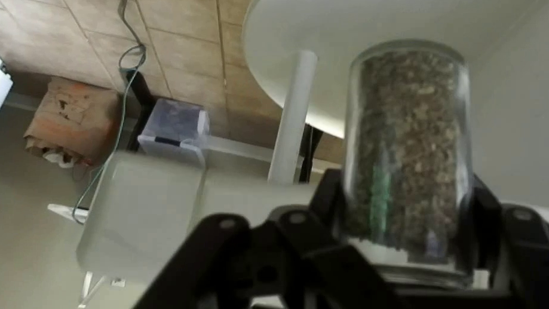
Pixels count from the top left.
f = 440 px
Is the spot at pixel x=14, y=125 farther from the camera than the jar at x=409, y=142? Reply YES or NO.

YES

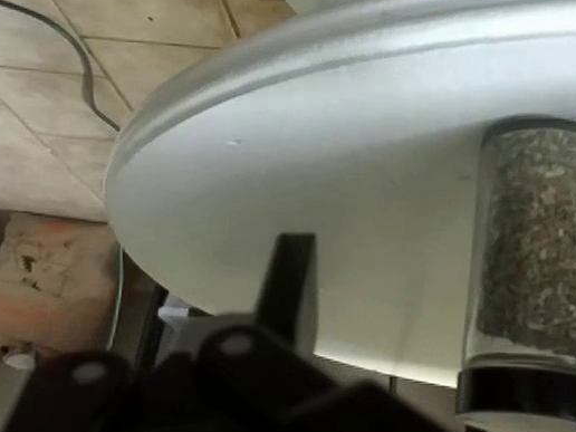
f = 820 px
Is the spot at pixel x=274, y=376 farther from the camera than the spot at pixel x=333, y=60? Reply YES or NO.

NO

